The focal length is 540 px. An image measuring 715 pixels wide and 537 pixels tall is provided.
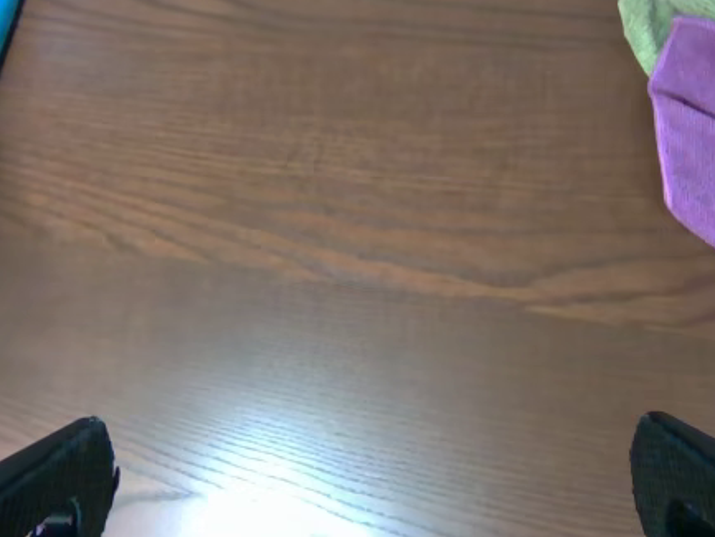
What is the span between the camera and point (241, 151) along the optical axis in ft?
1.44

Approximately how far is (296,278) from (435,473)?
0.17 metres

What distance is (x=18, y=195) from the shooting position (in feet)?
1.60

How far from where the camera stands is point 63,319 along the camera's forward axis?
1.516ft

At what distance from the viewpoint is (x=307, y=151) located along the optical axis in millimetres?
423

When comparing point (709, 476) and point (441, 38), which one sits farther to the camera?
point (441, 38)

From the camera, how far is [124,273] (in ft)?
1.48

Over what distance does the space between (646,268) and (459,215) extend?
5.07 inches

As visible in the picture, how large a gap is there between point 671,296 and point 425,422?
184mm

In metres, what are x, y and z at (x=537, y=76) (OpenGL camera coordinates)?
(0.131, 0.139, -0.385)

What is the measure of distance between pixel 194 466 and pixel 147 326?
4.64 inches

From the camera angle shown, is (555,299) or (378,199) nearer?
(555,299)

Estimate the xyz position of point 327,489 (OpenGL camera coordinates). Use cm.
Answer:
(-2.1, -16.0, -38.9)

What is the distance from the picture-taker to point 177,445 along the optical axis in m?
0.42

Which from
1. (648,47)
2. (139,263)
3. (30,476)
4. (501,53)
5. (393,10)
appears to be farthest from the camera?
(139,263)

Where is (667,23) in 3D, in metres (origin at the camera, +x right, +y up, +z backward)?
(0.204, 0.161, -0.345)

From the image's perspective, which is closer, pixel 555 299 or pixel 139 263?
pixel 555 299

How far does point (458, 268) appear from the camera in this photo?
1.259 ft

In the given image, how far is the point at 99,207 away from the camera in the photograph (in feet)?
1.53

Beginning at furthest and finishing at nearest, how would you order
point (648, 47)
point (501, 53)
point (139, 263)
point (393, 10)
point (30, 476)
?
point (139, 263) → point (393, 10) → point (501, 53) → point (648, 47) → point (30, 476)

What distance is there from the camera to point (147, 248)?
0.45m

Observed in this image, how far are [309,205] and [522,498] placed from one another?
257mm

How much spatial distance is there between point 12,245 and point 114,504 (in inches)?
9.73
